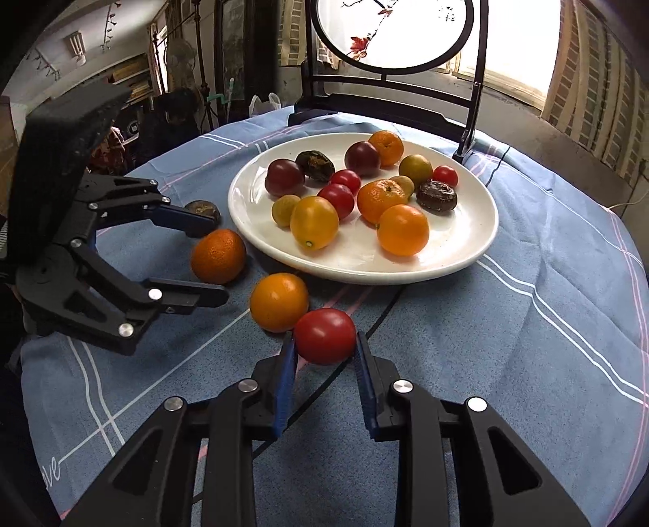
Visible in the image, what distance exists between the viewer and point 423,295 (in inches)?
6.50

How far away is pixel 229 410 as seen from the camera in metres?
0.063

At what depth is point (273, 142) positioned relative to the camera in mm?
334

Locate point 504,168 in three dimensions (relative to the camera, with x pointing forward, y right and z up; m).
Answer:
(0.334, 0.321, 0.193)

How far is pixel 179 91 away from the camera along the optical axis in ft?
3.804

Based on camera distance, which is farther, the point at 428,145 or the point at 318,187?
the point at 428,145

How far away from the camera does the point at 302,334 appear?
0.383 feet

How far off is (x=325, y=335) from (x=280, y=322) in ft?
0.116

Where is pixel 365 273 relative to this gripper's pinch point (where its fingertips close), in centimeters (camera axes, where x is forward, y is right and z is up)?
(0.9, 2.1, 3.8)

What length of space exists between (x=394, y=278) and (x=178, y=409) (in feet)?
0.395

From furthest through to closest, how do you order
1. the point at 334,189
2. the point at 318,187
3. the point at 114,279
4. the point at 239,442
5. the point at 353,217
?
1. the point at 318,187
2. the point at 353,217
3. the point at 334,189
4. the point at 114,279
5. the point at 239,442

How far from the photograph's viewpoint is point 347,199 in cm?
19.6

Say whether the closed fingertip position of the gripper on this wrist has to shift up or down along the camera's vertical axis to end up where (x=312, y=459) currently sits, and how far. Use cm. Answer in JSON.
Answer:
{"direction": "down", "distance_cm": 5.7}

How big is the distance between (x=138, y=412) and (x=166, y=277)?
0.380 feet

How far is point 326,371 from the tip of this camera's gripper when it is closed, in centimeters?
2.0

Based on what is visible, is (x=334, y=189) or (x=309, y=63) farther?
(x=309, y=63)

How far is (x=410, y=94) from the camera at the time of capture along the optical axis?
34.34 inches

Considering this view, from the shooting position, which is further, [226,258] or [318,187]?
[318,187]

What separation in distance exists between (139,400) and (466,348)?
0.705ft

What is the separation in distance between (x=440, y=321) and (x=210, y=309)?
158 mm

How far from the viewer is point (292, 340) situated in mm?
115

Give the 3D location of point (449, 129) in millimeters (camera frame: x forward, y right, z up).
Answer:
(329, 207, 247)

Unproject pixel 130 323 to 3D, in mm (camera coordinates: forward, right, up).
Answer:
(90, -93, -22)

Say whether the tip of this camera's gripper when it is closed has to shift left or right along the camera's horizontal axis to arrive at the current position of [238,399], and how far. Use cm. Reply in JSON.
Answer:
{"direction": "left", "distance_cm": 2.9}

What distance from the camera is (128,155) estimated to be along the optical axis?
6.759 ft

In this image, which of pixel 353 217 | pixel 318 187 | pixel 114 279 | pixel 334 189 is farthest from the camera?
pixel 318 187

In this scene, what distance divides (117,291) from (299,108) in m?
0.507
